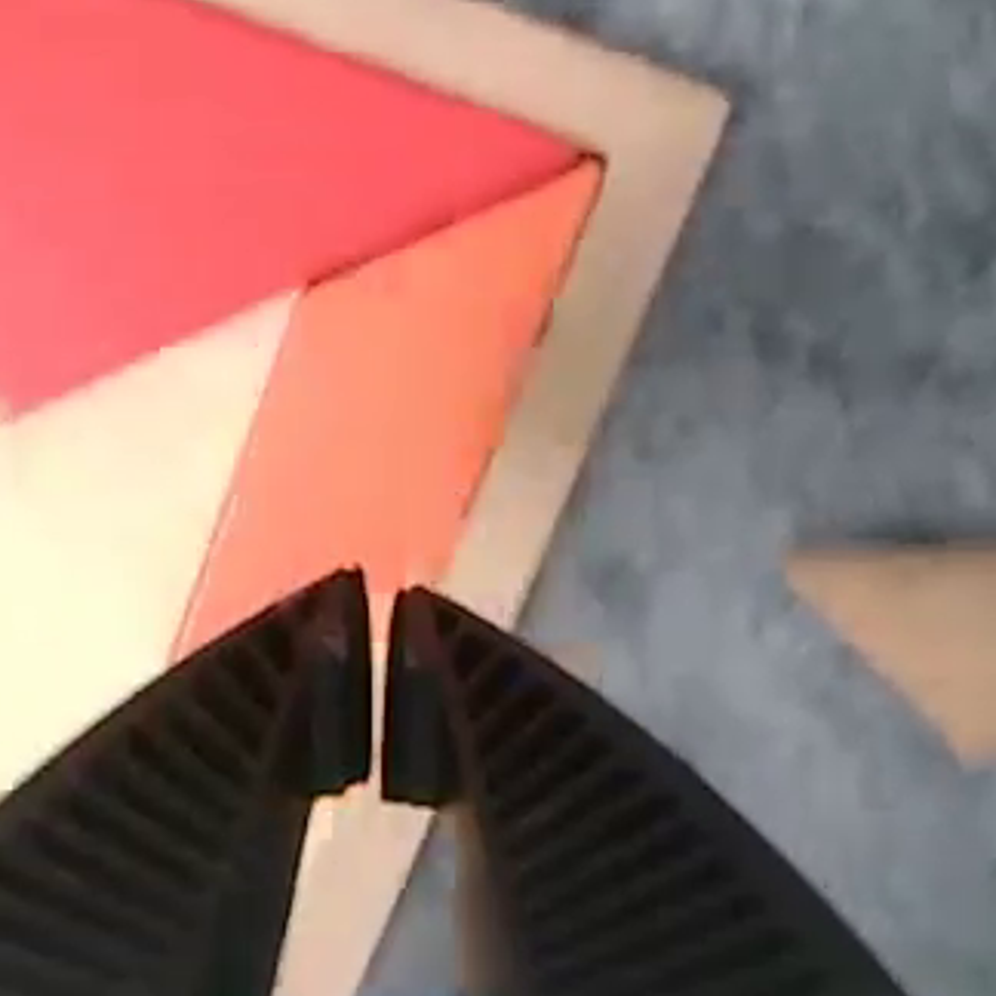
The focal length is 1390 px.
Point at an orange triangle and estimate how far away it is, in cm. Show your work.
Position in the image: (398, 401)
Endpoints: (270, 370), (491, 455)
Size in pixels = √((491 − 270)² + (455 − 370)²) = 237 px
Actual size ≈ 2.6 cm
Depth = focal length × actual size ÷ size in pixels = 1390 × 2.6 ÷ 237 = 15.2 cm
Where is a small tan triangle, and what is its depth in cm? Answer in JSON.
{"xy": [994, 628], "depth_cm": 15.7}
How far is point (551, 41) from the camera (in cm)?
13.9
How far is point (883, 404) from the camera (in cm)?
15.9
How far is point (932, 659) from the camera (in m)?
0.16
